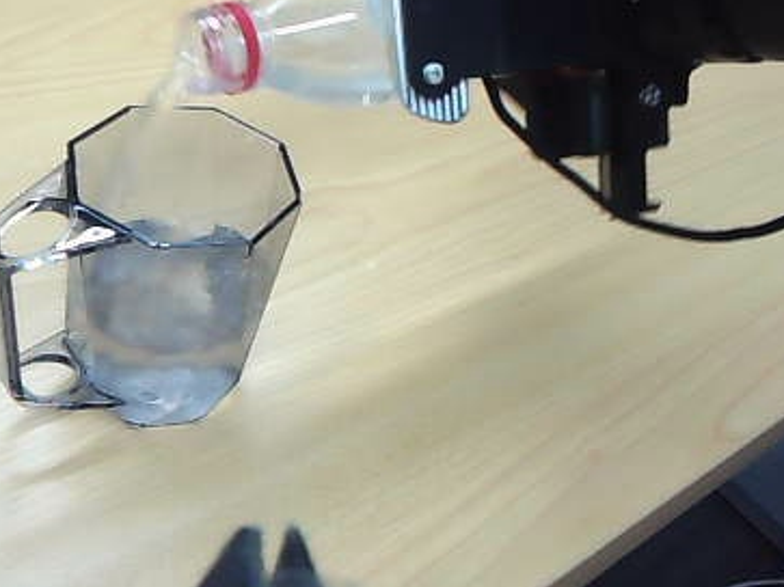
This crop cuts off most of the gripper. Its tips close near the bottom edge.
How far are you from the mug? Measure from the fingertips. Answer in centimetres. -> 28.7 centimetres
How far forward is the bottle, measured from the fingertips along where the gripper points in centimetres? -> 25.7 centimetres
hand lined up w/ the bottle to within 2 centimetres? -> nope
